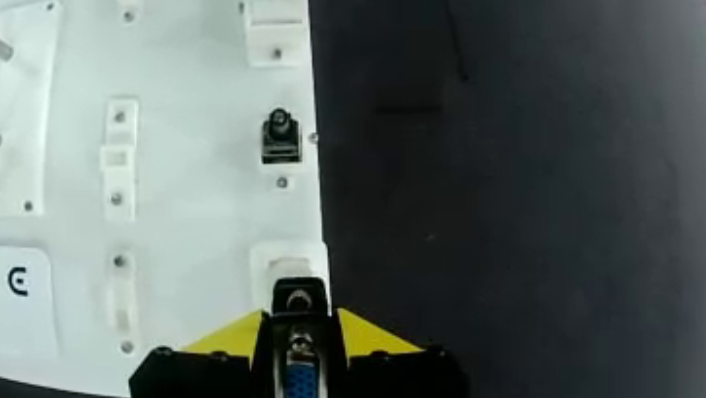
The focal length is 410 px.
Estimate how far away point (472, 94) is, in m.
0.21
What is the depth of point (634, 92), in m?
0.23
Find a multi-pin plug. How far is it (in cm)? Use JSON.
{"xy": [299, 393], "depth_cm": 9.3}
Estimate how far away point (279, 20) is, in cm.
17.8
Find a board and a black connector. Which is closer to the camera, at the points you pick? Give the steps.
Board: pixel (188, 100), depth ≈ 18.9 cm
Black connector: pixel (279, 133), depth ≈ 16.8 cm
Depths: 16.8 < 18.9
Closer: black connector
